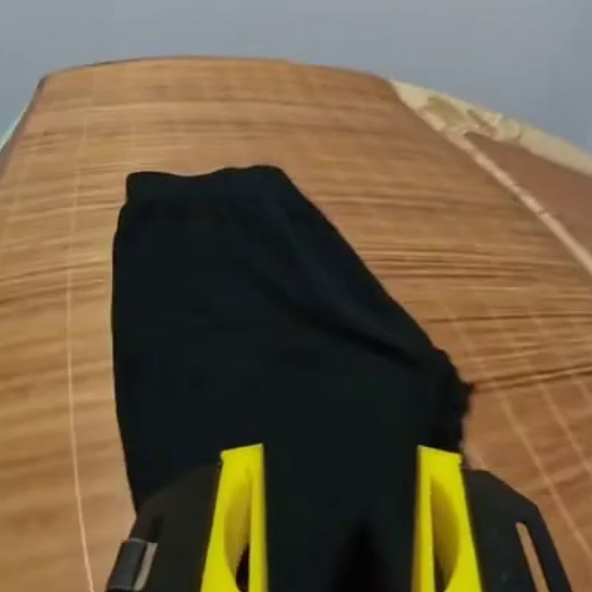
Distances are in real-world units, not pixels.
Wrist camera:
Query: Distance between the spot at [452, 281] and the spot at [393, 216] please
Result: 117 millimeters
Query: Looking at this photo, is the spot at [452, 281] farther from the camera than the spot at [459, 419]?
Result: yes
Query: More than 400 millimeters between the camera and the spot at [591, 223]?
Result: yes
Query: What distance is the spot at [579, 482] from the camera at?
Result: 267 millimeters
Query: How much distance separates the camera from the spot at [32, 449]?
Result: 216 millimeters
